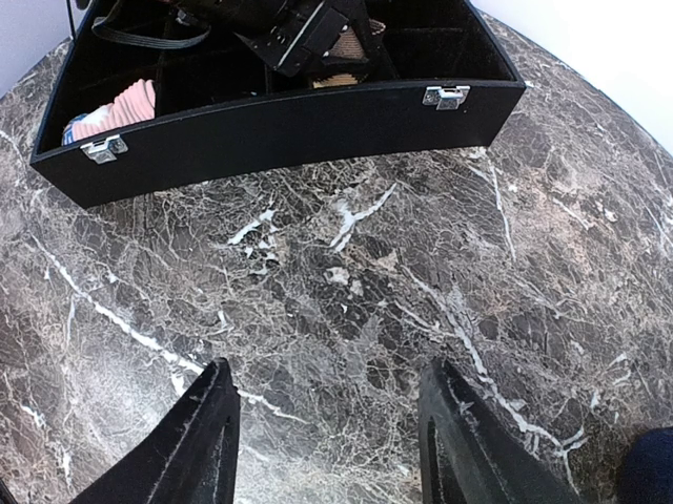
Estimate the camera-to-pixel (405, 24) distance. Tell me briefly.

The distance from the camera to pixel (405, 24) is 30.8 centimeters.

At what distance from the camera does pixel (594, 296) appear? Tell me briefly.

The z-distance from the camera to pixel (594, 296) is 23.4 centimeters.

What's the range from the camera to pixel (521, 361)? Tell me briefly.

Pixel (521, 361) sits 21.9 centimeters from the camera.

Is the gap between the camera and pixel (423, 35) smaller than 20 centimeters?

No.

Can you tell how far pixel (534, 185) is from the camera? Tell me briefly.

The depth of pixel (534, 185) is 26.5 centimeters.

